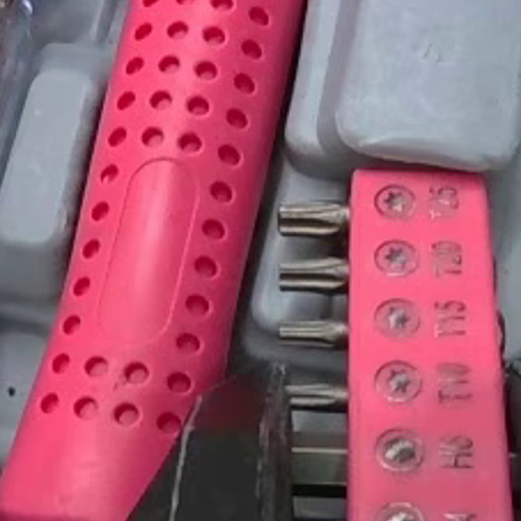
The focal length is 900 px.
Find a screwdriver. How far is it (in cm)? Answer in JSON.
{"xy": [191, 113], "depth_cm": 10.7}
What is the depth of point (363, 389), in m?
0.097
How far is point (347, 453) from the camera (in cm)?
9.6
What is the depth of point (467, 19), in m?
0.109
